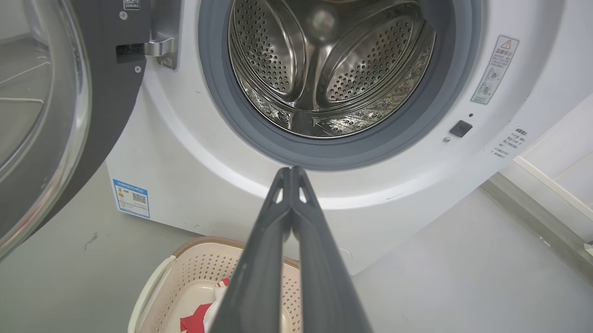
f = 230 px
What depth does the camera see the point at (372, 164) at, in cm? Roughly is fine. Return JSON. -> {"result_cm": 38}
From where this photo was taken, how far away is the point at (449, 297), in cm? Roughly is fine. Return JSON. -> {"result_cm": 70}
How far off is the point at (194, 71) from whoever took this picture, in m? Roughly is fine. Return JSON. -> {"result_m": 0.31}
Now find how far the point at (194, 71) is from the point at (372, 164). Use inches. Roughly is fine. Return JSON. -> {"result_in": 12}
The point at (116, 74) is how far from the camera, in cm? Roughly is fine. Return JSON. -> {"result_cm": 23}
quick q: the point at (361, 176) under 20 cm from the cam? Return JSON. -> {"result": false}
